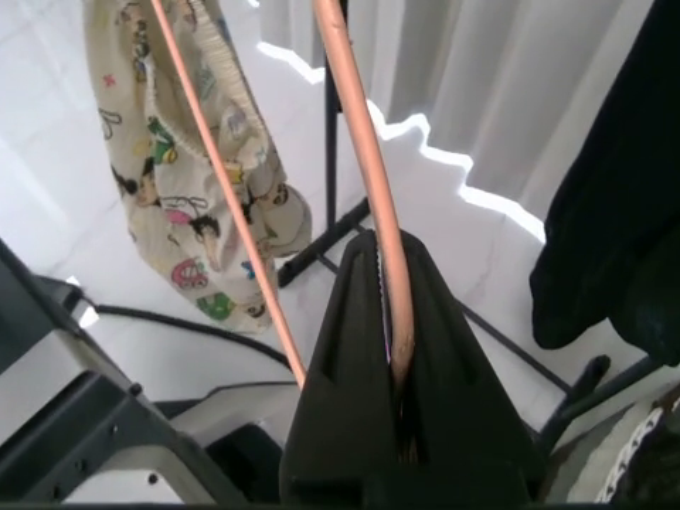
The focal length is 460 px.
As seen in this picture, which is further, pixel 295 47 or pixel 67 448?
pixel 295 47

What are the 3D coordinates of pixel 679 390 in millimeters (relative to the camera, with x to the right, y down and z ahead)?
(446, 178, 587)

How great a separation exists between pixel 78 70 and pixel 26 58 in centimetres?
21.6

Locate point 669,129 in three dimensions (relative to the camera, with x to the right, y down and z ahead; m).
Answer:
(0.343, -0.131, 0.466)

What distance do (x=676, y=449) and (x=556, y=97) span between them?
2.594 ft

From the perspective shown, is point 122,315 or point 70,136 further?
point 70,136

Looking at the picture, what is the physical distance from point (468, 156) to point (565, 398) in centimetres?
72.0

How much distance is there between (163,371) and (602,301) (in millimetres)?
920

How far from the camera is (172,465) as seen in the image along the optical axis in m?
0.344

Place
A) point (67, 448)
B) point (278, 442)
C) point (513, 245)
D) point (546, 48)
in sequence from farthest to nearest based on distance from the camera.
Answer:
point (513, 245) > point (546, 48) > point (278, 442) > point (67, 448)

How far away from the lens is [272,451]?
749 mm

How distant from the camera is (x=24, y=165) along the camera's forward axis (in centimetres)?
136.4

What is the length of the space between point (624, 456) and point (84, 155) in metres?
1.520

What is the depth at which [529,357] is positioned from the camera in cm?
110.7

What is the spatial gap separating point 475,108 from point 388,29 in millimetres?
334

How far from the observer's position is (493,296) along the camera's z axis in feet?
3.912

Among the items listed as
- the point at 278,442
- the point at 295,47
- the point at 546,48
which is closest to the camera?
the point at 278,442

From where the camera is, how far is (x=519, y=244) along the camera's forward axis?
1.266 metres

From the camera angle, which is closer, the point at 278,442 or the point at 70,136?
the point at 278,442

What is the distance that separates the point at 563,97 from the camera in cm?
104.1

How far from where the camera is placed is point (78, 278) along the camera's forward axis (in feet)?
3.874

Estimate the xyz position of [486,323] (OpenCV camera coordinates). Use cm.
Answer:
(37.1, 17.4, 115.0)

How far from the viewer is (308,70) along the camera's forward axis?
1.642m
